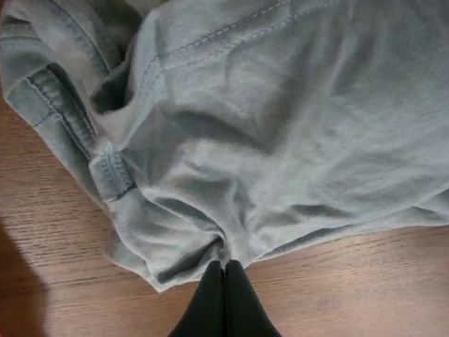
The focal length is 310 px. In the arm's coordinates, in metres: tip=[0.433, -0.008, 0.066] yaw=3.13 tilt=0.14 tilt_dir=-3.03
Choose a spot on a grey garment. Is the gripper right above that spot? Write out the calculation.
Grey garment: at (267, 127)
Where the gripper would land: (213, 206)
Error right in the image ≈ 0.022 m
Error up in the image ≈ 0.035 m
Image right, in the arm's axes = (cos(yaw), sin(yaw)) = (cos(3.13), sin(3.13)) = (-1.000, 0.012)
Image up, in the arm's axes = (-sin(yaw), cos(yaw)) = (-0.012, -1.000)
Move = error right × image right + error up × image up = 0.022 × (-1.000, 0.012) + 0.035 × (-0.012, -1.000) = (-0.022, -0.035) m
Target = tip + move = (0.433, -0.008) + (-0.022, -0.035) = (0.411, -0.043) m
Distance to move = √((-0.022)² + (-0.035)²) = 0.041 m
Lined up (within 0.02 m)? 0.041 ≥ 0.02, so no
